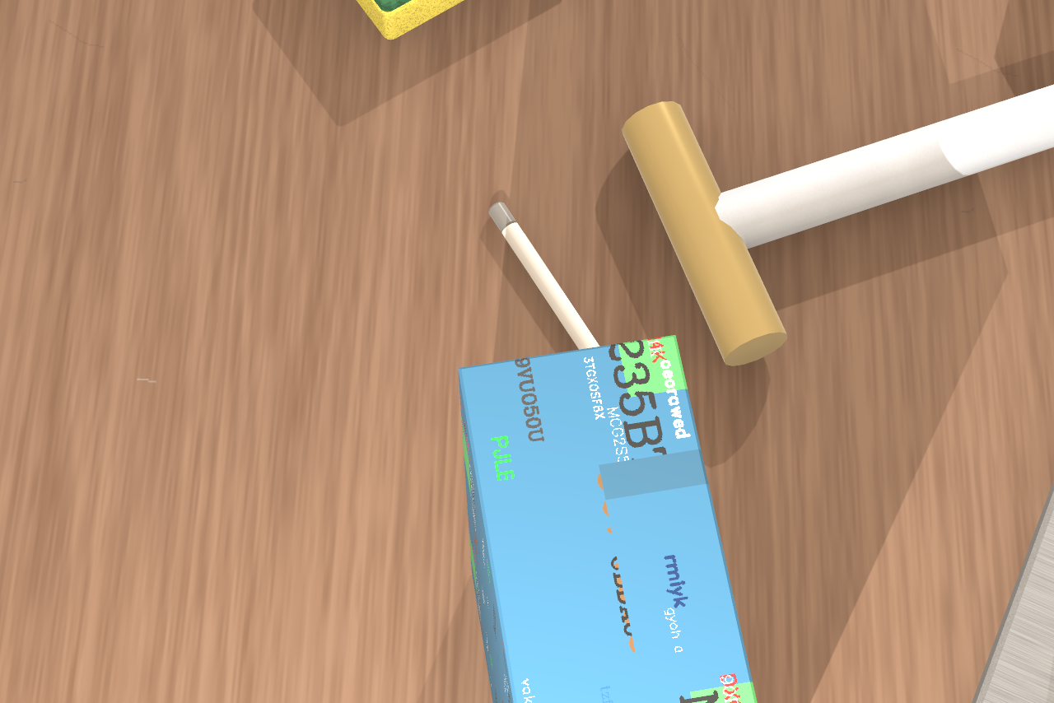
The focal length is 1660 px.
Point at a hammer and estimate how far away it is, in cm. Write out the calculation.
Position in the image: (804, 199)
Edge pixels: (673, 245), (988, 105)
Span in the image = sqrt((988 - 673)**2 + (245 - 105)**2) = 345 px
Physical span ~ 14.8 cm
Depth = focal length * physical span / span in the image = 1660 * 14.8 / 345 = 71.2 cm
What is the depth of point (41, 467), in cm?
64.5
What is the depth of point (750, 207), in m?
0.664
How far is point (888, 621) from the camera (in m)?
0.626
